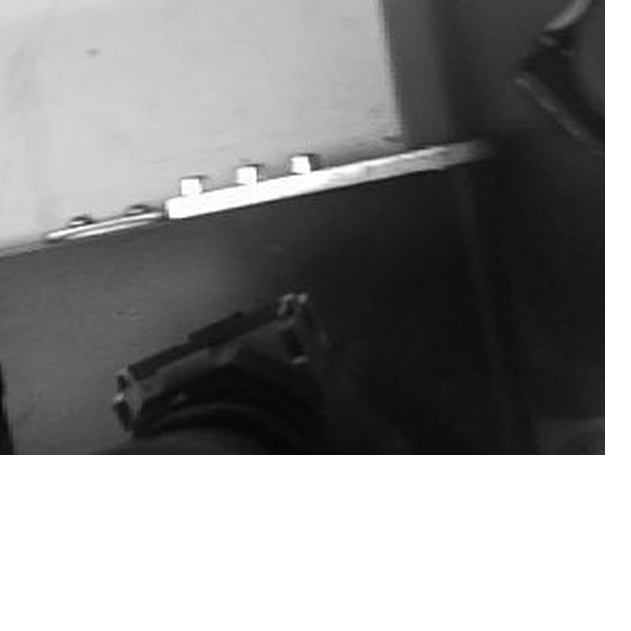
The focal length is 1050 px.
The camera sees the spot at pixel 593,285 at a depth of 320 millimeters.
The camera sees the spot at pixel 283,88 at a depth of 325 millimeters.
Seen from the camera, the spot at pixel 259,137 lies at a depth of 326 millimeters.
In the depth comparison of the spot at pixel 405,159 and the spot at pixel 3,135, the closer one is the spot at pixel 405,159.
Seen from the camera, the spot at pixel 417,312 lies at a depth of 256 millimeters.
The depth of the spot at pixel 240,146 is 327 millimeters.
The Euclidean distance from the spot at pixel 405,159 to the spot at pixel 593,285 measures 94 millimeters.
